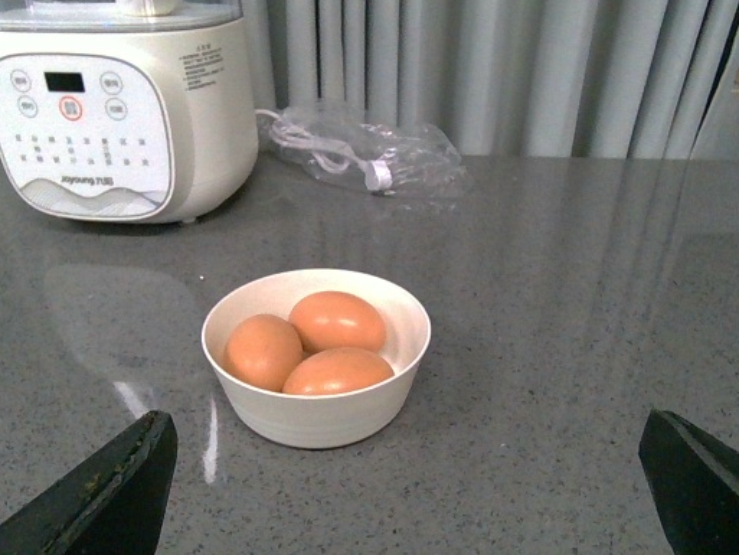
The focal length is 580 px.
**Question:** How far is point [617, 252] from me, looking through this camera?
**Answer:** 49 cm

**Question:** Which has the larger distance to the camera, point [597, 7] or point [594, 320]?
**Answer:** point [597, 7]

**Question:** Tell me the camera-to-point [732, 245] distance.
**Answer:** 51 cm

